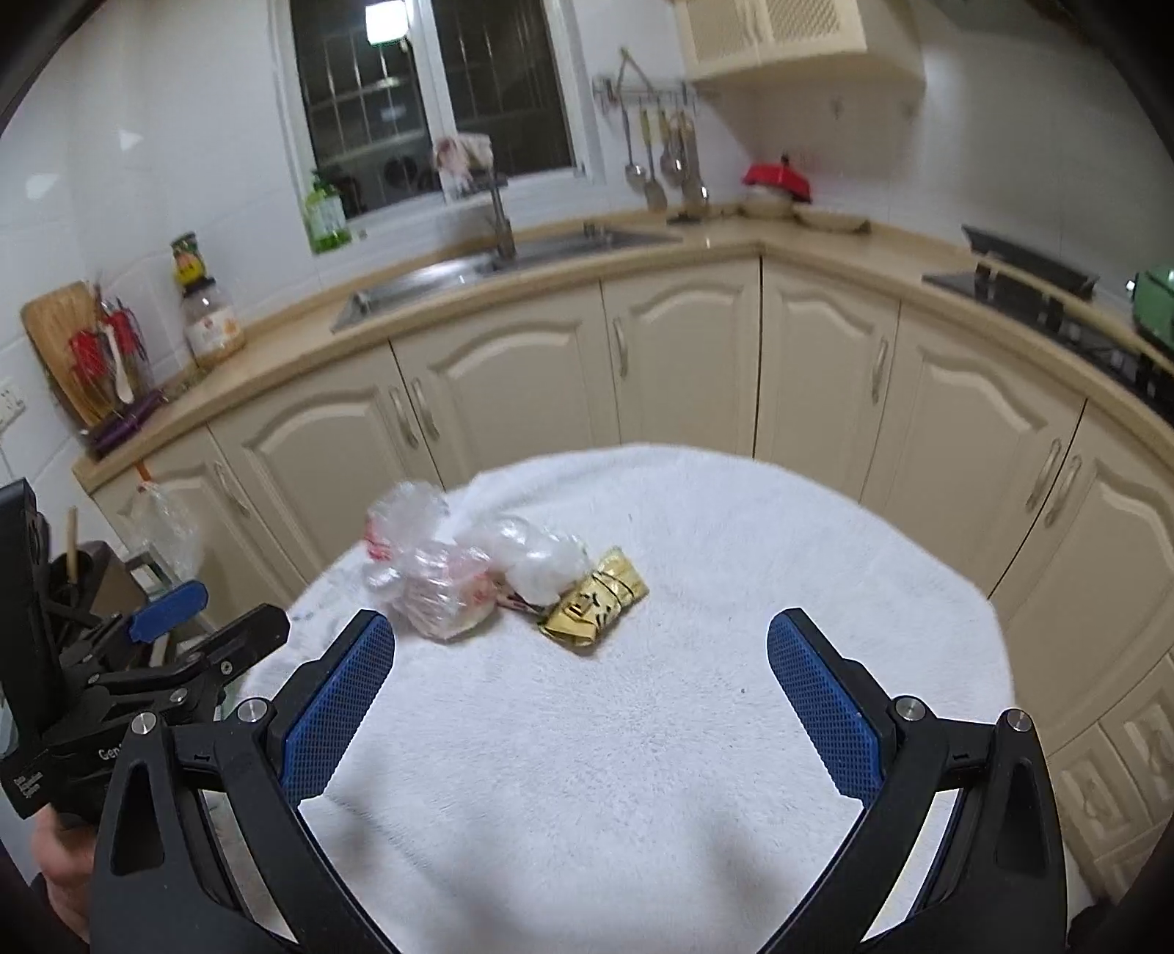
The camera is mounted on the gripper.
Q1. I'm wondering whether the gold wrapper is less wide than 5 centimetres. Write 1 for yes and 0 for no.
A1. 1

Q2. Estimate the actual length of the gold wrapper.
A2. 7 centimetres

